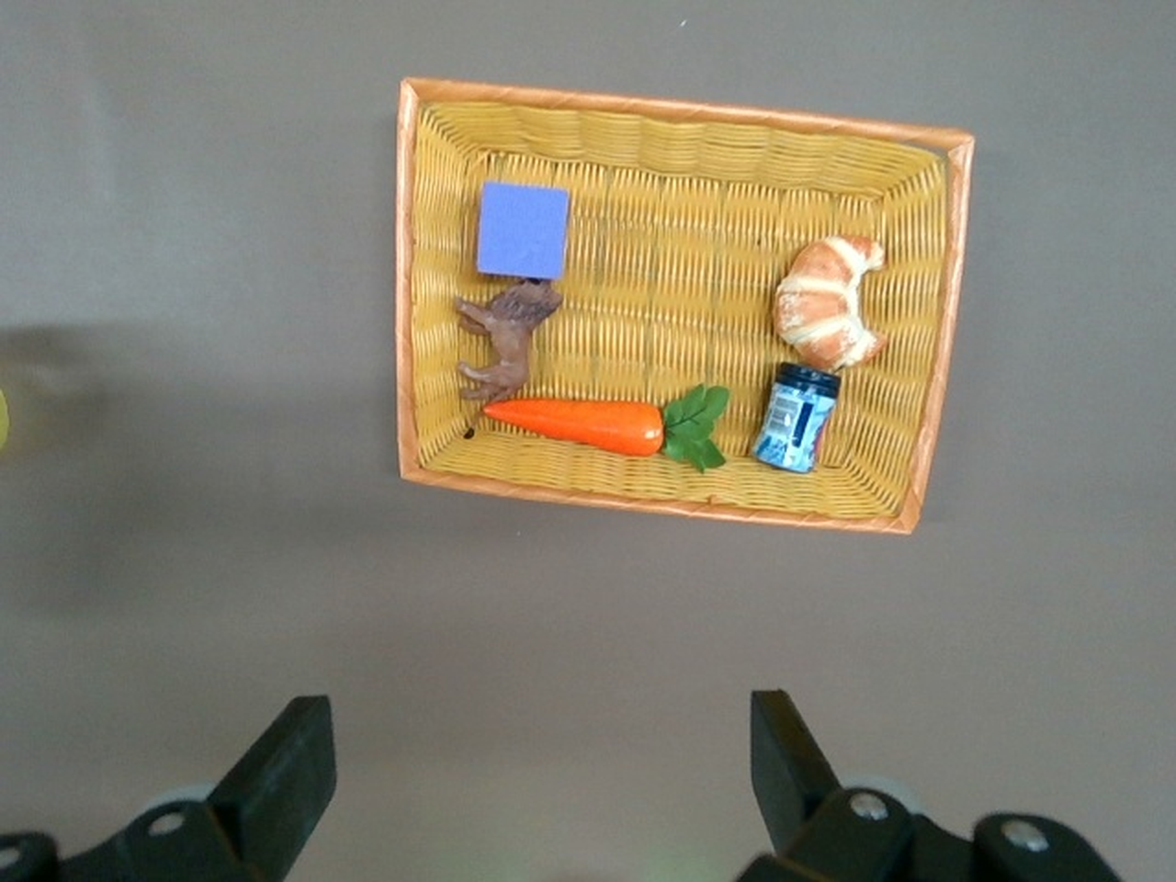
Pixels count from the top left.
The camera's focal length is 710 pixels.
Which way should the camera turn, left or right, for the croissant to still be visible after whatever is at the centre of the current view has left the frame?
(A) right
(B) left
A
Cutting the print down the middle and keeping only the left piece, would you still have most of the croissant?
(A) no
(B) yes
A
